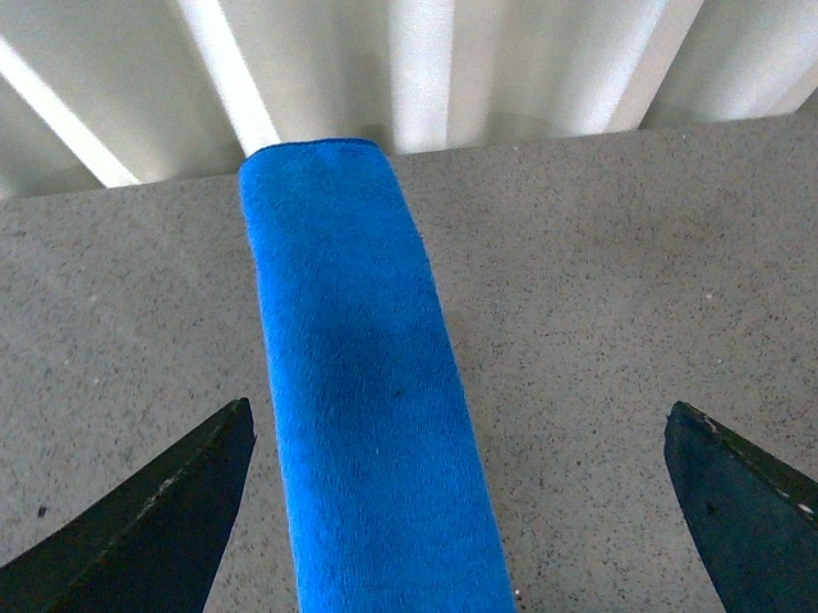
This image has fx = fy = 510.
Where does the blue microfibre towel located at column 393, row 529 lie vertically with respect to the gripper's line of approach, according to the wrist camera?
Down 10.7 cm.

Forward gap along the gripper's axis between gripper tips and the blue microfibre towel?
5.6 cm.

How far do I shift left or right to line up with the blue microfibre towel?
Left 1.5 cm.

